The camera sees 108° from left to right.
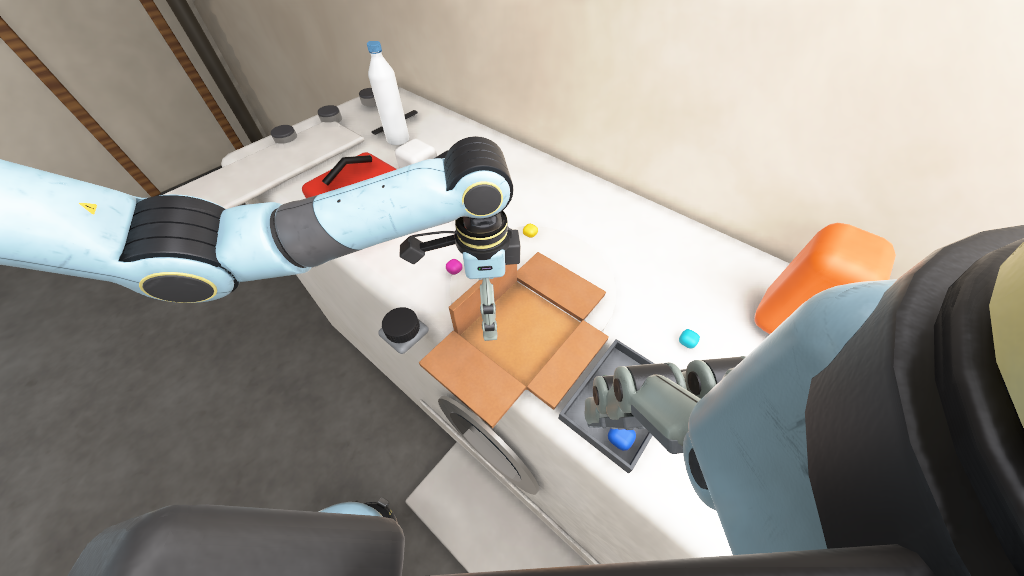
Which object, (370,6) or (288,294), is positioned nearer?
(370,6)

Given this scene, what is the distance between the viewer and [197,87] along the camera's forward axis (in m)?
2.366

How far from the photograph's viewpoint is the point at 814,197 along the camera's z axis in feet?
2.453

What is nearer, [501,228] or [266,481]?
[501,228]

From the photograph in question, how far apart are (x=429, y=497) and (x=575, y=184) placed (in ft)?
3.908

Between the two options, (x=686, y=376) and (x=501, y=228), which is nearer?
(x=686, y=376)

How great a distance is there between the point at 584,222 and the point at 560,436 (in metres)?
0.527

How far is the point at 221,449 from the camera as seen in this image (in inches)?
59.42

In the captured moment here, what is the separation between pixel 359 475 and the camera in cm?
145.1

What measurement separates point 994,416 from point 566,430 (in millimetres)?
654

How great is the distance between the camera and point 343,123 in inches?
48.64

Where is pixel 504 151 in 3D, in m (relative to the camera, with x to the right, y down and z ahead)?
(-0.023, -0.415, 1.136)

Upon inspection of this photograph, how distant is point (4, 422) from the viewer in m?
1.574

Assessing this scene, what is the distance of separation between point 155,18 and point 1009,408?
3253 mm

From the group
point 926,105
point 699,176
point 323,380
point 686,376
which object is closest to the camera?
point 686,376

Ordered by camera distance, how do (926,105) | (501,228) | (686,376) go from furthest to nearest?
(926,105), (501,228), (686,376)

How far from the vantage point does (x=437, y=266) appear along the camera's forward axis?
85.2 centimetres

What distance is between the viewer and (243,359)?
1755mm

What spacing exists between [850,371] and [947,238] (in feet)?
3.153

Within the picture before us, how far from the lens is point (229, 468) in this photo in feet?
4.810

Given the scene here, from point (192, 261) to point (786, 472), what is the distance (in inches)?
18.22

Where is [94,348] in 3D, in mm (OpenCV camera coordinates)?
(-2000, 290, 1789)

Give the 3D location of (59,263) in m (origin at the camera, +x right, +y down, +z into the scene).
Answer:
(-0.384, -0.021, 0.317)
